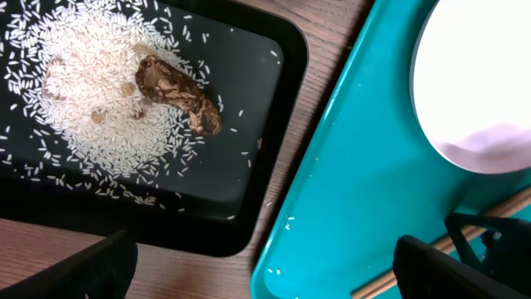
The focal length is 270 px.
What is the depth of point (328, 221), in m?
0.26
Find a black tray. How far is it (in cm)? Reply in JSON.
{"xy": [197, 231], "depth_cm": 24.1}
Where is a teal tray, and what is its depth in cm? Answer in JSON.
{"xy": [377, 190], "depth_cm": 25.8}
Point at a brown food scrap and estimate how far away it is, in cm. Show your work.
Location: (164, 84)
Edge pixels: (139, 66), (221, 126)
Size in pixels = sqrt((221 - 139)^2 + (126 - 66)^2) = 102 px
True size: about 7.0 cm
Distance from the camera = focal length * true size / size in pixels = 270 * 7.0 / 102 = 18.5 cm
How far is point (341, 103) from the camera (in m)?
0.23
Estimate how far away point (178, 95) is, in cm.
19.1
